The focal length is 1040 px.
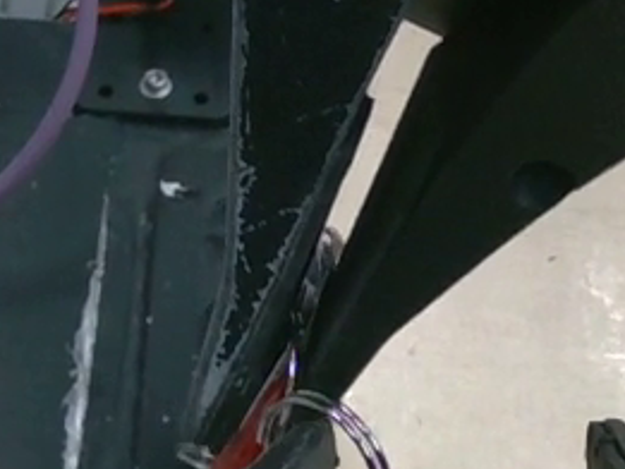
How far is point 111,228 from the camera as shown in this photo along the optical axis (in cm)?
44.5

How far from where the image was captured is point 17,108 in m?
0.464

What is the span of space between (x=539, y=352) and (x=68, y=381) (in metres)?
0.190

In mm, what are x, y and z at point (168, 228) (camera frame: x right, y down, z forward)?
(-58, -3, 448)

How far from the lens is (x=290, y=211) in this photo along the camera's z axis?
13.7 centimetres

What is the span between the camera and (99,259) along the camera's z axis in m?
0.437

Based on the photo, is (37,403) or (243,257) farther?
(37,403)

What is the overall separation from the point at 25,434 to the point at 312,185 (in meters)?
0.300

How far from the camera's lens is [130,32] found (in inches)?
19.02

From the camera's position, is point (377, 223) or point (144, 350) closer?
point (377, 223)

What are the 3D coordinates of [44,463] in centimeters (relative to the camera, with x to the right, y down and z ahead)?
(-9.5, 8.3, 39.9)

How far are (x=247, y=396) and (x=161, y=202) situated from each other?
296mm

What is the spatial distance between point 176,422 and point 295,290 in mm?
272

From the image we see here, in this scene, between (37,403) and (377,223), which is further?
(37,403)

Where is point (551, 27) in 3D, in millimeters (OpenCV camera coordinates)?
(24, -21, 101)

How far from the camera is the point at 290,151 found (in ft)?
0.426

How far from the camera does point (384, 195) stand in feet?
0.469

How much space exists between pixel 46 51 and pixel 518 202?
38.4 centimetres

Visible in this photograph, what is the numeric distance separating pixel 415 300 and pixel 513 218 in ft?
0.070

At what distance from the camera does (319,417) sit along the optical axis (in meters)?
0.158

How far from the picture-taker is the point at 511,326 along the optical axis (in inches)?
17.47
